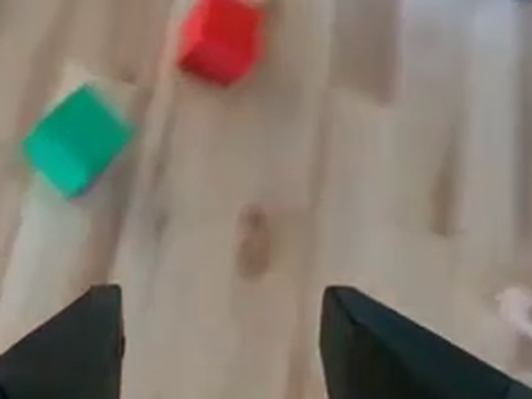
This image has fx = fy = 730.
To get to the red cube at 217,34, does the green cube at 77,140 need to travel up or down in the frame? up
Which way must the red cube at 217,34 move to reach the green cube at 77,140, left or right? left
Does the green cube at 77,140 come in narrower than 7.3 centimetres? Yep.
